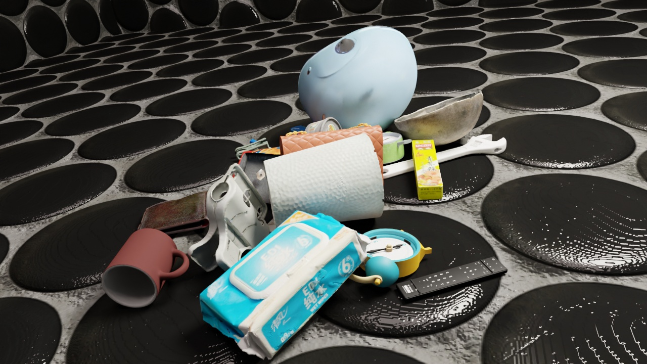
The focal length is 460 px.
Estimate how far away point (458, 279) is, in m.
0.582
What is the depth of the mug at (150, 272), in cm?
63.1
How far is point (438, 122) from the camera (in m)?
0.887
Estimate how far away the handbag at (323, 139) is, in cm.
80.2
